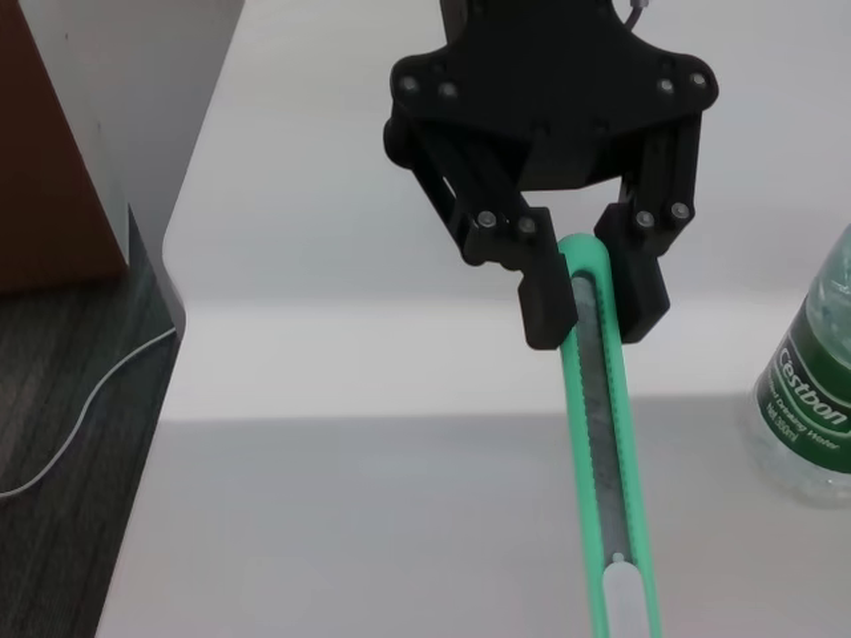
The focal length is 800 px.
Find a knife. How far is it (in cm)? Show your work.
Position in the image: (599, 439)
Edges: (570, 441), (634, 433)
Size in the image = sqrt((634 - 570)**2 + (441 - 433)**2) = 64 px
Real size ~ 1.5 cm
Distance = focal length * real size / size in the image = 800 * 1.5 / 64 = 18.8 cm
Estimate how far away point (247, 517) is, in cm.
32.0
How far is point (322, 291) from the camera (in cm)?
39.8
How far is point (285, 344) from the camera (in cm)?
37.6
